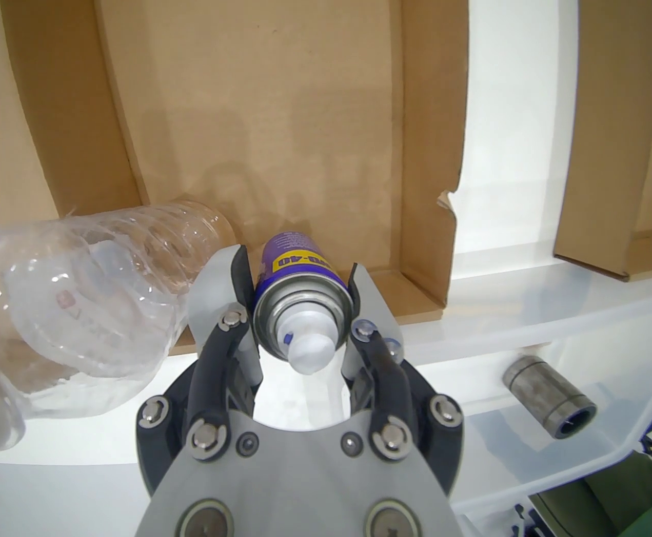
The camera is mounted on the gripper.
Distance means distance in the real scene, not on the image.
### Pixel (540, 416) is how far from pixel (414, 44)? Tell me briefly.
Between pixel (414, 44) and pixel (540, 416), the distance is 340mm.

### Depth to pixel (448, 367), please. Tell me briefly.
Pixel (448, 367) lies at roughly 273mm from the camera.

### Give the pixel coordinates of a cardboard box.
(254, 101)

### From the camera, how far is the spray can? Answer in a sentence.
The distance between the lens and the spray can is 117mm.

